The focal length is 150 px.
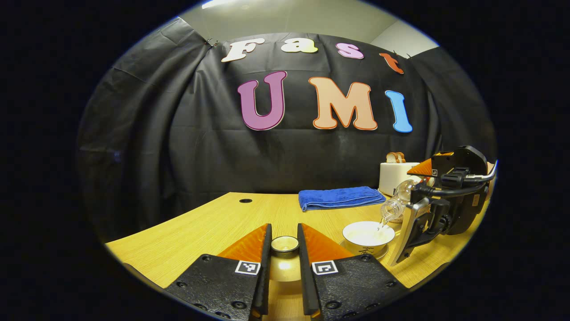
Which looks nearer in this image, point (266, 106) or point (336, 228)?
point (336, 228)

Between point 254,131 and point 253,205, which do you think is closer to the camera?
point 253,205

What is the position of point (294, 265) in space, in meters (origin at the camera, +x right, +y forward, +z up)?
(0.008, 0.081, -0.088)

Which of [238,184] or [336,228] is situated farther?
[238,184]

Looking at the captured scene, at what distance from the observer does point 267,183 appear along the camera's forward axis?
2.198ft

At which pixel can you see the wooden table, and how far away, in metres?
(200, 232), 0.248 metres

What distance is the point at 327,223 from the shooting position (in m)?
0.331

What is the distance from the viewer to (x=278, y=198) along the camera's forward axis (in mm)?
599

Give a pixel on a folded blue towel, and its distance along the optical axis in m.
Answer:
(339, 197), 0.503 m

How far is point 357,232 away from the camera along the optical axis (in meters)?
0.175

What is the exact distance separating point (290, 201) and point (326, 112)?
0.476 metres

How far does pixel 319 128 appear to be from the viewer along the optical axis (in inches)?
24.27

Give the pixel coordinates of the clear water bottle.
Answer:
(396, 201)

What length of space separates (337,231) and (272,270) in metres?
0.259

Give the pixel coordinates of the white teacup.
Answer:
(368,234)

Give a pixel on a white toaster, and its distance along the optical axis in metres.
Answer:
[396, 176], 0.420 metres

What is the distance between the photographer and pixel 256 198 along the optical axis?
1.928ft

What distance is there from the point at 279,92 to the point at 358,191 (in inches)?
23.22

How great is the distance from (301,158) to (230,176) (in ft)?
1.189

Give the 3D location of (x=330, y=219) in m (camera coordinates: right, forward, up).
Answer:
(0.132, 0.358, -0.180)

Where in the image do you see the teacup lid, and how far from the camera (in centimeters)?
(285,268), 7.9 centimeters

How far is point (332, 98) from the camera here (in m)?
0.593

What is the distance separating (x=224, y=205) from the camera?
1.557 ft
